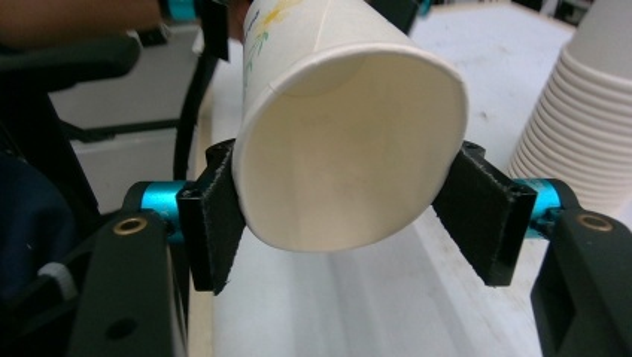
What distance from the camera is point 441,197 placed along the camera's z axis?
100 mm

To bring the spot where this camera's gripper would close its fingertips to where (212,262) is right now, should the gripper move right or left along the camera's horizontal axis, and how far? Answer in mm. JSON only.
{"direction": "left", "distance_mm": 33}

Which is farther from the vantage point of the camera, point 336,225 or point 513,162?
point 513,162

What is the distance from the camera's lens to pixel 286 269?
0.652ft

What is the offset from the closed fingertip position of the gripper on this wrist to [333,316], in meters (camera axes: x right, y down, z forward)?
(0.001, 0.069, 0.064)

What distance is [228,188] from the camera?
0.268 feet

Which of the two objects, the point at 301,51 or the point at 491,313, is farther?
the point at 491,313

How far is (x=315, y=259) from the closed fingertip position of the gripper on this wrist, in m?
0.10

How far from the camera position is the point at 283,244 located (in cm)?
9.4

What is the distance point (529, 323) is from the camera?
169 mm

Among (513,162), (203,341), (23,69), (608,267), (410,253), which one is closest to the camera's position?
(608,267)

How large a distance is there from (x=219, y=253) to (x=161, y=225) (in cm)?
1.6

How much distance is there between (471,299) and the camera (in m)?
0.18

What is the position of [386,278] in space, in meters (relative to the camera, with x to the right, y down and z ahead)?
(0.042, 0.060, 0.191)

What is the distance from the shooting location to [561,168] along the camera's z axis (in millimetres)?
193

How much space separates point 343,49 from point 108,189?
4.571 feet

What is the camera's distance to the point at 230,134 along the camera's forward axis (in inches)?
12.13

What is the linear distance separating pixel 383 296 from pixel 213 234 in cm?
13.6

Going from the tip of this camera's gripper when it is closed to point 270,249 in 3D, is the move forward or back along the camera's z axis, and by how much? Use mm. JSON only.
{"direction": "forward", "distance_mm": 99}

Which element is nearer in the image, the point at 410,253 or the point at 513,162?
the point at 410,253

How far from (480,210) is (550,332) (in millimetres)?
29

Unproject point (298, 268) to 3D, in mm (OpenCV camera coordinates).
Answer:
(-10, 56, 199)

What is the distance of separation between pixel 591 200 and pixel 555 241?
0.17 m

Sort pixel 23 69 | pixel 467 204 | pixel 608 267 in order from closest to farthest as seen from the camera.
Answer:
1. pixel 608 267
2. pixel 467 204
3. pixel 23 69

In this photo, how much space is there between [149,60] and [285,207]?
7.854 feet

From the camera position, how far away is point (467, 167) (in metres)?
0.09

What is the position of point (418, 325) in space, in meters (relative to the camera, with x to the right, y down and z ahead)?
(0.054, 0.078, 0.171)
